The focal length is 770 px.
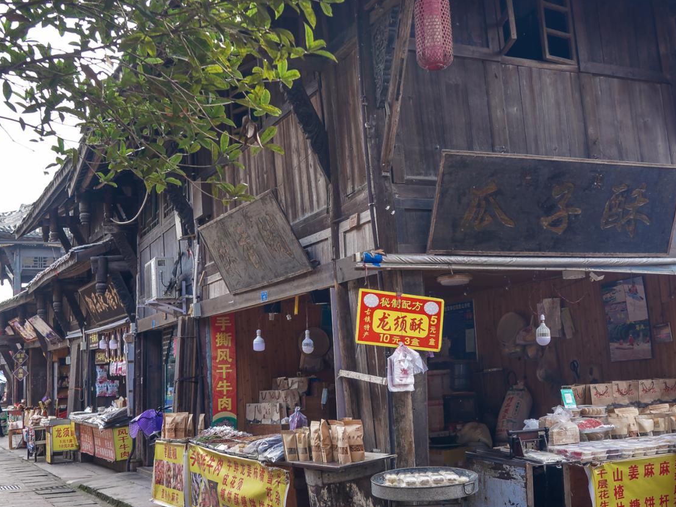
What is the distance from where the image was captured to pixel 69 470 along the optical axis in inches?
627

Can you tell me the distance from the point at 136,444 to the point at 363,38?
10.1 metres

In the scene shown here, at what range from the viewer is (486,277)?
1002 centimetres

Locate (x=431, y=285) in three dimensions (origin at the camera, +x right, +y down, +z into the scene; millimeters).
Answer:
(1213, 415, 9950)

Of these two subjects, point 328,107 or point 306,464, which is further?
point 328,107

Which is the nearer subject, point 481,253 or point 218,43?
point 218,43

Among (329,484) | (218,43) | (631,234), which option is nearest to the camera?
(218,43)

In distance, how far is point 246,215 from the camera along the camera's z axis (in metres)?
9.56

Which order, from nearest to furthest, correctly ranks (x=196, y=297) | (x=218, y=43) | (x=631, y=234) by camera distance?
(x=218, y=43)
(x=631, y=234)
(x=196, y=297)

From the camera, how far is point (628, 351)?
944 centimetres

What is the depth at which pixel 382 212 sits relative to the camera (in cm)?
728

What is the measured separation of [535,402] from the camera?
1062 cm

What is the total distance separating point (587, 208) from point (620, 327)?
2418 mm

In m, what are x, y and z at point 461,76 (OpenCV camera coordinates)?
(1.26, -1.81, 7.85)

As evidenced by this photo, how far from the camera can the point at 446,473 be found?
6.14m

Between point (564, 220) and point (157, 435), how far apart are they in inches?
271

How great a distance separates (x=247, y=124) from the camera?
20.6 ft

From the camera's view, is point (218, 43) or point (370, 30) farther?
point (370, 30)

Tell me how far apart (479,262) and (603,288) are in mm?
3334

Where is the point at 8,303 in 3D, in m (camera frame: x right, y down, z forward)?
(-10.45, 1.61, 25.14)

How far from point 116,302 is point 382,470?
37.3ft

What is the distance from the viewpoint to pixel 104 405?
18884 mm

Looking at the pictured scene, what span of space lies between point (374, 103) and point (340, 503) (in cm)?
373
